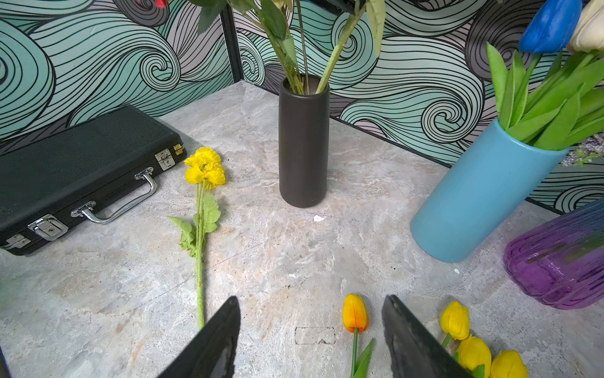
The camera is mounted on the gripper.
**Question:** If you stuck a marker halfway between the black vase located at (303,111) and the tall yellow flower spray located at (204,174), which side of the marker would the tall yellow flower spray be on, right or left?
**Answer:** Left

**Question:** If the purple vase located at (554,257) is going to bump into the tall yellow flower spray by moving sideways, it has to move which way in the picture, left or right?
**Answer:** Left

**Question:** Project the centers of the purple vase located at (554,257) and the black vase located at (303,111) onto the image's horizontal axis. Which end of the resulting interval, right or left, comes from the purple vase located at (554,257)?
**Answer:** Right

